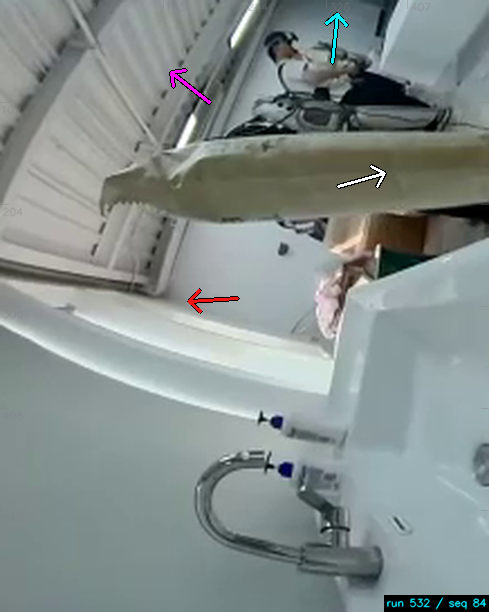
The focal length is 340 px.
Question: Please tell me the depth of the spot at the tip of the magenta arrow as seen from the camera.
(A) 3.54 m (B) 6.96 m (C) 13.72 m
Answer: (A)

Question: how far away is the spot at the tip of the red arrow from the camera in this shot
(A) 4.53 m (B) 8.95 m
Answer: (A)

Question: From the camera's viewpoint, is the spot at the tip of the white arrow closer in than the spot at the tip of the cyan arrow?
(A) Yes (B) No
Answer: (A)

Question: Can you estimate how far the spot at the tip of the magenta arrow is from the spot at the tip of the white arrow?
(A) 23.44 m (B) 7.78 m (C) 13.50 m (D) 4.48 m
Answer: (D)

